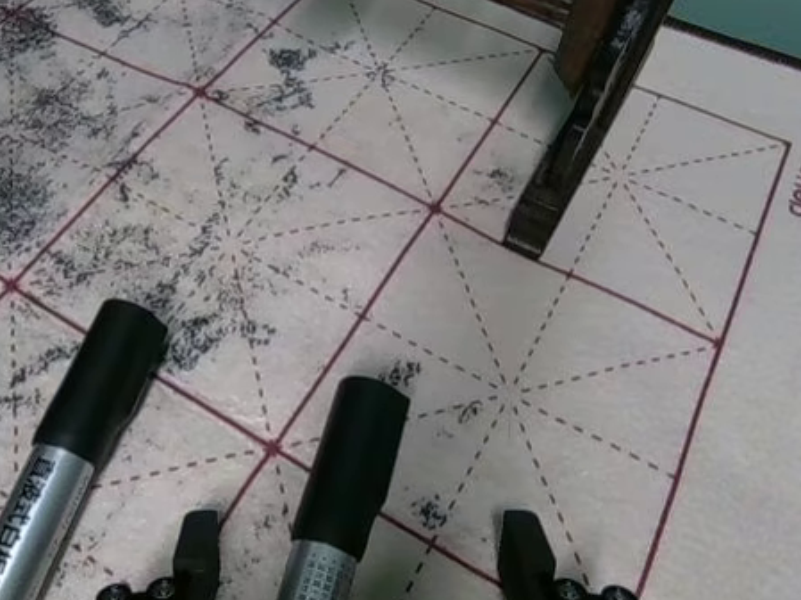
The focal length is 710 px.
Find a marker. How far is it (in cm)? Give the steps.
Location: (95, 400)
Opposite edges: (1, 516), (63, 546)
Apparent size = √((63 − 1)² + (546 − 516)²) = 69 px
Physical size ≈ 1.7 cm
Distance from the camera = focal length × physical size / apparent size = 710 × 1.7 / 69 = 17.5 cm
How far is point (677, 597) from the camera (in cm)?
17.5
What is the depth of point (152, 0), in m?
0.293
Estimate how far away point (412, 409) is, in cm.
20.1
